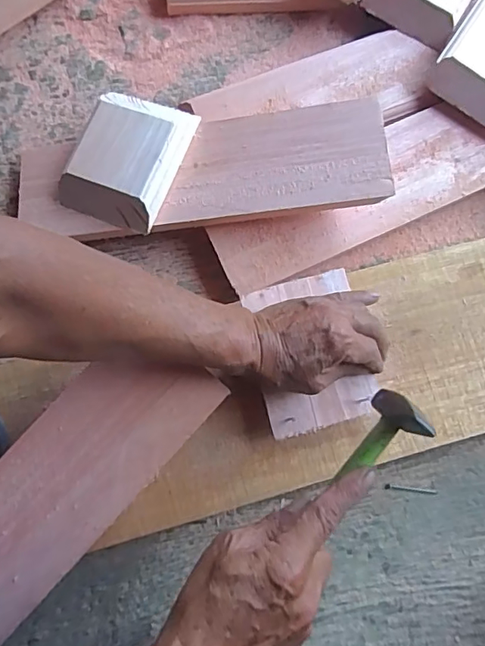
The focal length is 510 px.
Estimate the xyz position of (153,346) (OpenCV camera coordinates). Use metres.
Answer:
(-0.064, 0.010, 0.373)

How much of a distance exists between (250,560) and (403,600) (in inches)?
10.70

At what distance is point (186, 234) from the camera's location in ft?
1.86

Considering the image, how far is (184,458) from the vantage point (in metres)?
0.51

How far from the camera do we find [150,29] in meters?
0.60

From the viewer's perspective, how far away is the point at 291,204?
49.5cm

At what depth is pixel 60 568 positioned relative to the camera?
18.52 inches

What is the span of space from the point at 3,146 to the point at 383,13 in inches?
18.74

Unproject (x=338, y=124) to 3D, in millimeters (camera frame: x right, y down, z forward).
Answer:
(98, -211, 499)

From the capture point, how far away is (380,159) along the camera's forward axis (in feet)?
1.59

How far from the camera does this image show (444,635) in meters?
0.53

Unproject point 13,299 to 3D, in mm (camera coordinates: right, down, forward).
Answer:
(-132, -19, 296)

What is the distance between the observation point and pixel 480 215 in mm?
575

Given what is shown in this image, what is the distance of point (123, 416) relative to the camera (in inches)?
18.22

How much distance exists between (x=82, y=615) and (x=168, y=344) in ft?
1.05
